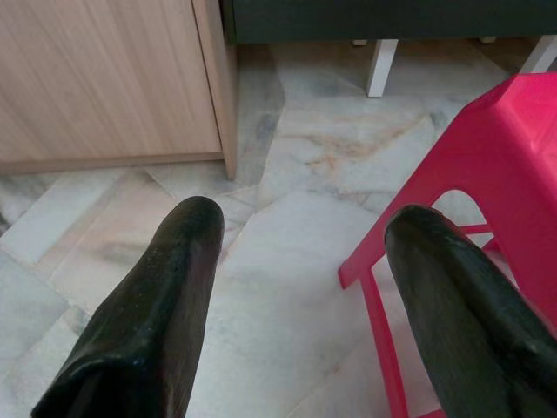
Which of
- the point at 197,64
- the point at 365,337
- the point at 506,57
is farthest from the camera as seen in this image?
the point at 506,57

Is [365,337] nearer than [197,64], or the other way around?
[197,64]

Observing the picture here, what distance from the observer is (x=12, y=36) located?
47.0 centimetres

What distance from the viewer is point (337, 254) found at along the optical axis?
668 mm

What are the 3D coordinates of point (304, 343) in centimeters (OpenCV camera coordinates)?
(3.6, 22.6, 57.4)

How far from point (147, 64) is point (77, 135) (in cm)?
21.7

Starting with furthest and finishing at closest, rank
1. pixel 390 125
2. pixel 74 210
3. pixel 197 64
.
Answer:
pixel 390 125
pixel 74 210
pixel 197 64

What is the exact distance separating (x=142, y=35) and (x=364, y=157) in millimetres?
515

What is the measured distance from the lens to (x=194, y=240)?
79 mm

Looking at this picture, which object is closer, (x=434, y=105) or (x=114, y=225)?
(x=114, y=225)

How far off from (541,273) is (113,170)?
0.78 metres

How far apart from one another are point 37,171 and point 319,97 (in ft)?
2.23

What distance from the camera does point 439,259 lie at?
0.240 ft

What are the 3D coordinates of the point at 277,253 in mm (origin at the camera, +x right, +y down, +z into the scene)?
(-9, 91, 668)

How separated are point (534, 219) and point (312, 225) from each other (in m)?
0.49

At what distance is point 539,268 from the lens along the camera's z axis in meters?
0.22

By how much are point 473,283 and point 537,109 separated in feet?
0.82

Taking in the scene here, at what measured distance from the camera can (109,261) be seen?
65.7 cm

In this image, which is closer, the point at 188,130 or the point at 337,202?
the point at 188,130

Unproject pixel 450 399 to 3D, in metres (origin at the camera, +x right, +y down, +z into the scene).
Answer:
(0.035, 0.041, 0.073)

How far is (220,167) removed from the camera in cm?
78.1

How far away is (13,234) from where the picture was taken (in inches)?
27.06

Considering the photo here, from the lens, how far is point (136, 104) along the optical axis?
0.58m
